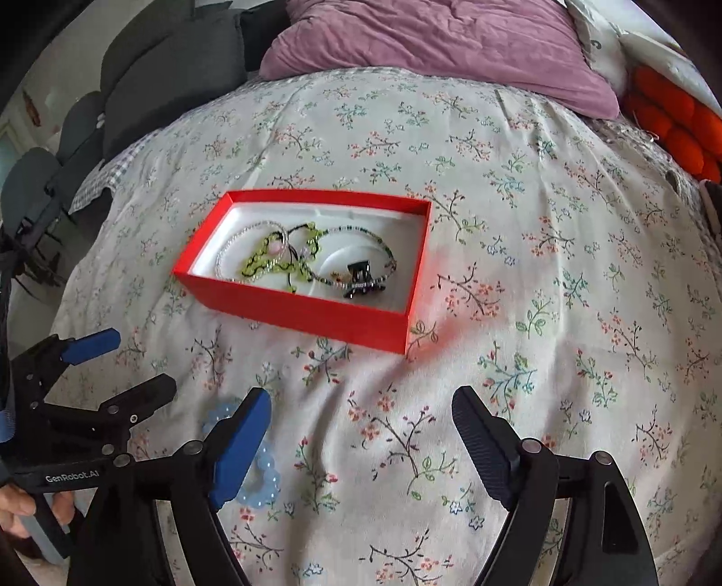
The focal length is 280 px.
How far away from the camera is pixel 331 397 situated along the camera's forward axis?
177 mm

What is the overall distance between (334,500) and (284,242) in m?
0.178

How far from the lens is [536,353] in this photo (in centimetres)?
16.9

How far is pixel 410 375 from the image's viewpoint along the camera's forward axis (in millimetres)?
175

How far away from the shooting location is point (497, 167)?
0.249 meters

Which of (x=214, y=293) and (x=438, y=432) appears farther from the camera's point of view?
(x=214, y=293)

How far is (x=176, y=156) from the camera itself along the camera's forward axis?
1.236ft

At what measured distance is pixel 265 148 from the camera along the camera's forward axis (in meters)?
0.311

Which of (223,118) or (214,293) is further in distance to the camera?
(223,118)

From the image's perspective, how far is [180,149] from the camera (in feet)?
1.231

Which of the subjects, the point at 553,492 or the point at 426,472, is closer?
the point at 553,492

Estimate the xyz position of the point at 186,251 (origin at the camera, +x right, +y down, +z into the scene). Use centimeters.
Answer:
(-13.9, -5.2, 18.4)

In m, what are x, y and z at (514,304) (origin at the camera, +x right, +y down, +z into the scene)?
(0.113, -0.009, 0.186)

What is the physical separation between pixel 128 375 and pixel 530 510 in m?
0.314

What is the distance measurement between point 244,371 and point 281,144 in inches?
11.21

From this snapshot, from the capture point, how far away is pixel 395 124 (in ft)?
0.936

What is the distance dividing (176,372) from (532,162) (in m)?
0.431

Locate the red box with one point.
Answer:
[315, 315]
